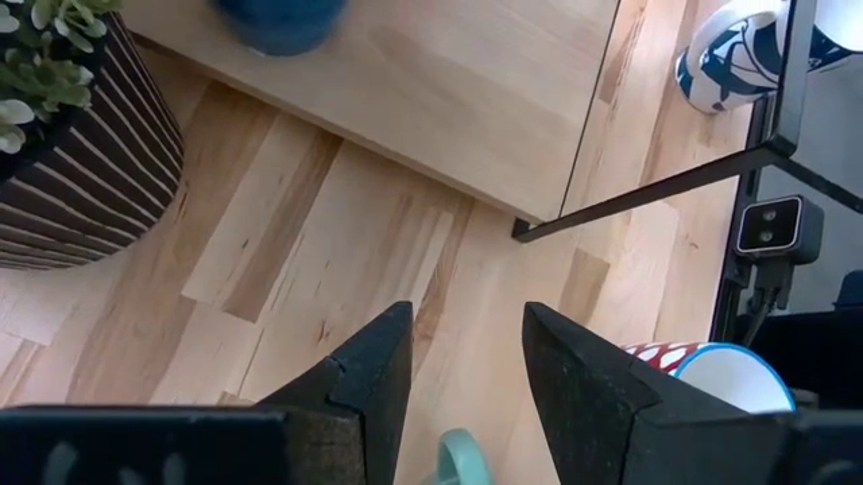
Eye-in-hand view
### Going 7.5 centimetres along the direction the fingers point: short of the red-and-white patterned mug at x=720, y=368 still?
Yep.

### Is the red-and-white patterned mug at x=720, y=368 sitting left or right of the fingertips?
right

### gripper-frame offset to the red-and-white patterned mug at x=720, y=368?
Right: 13.8 centimetres / down: 8.1 centimetres / forward: 9.4 centimetres.

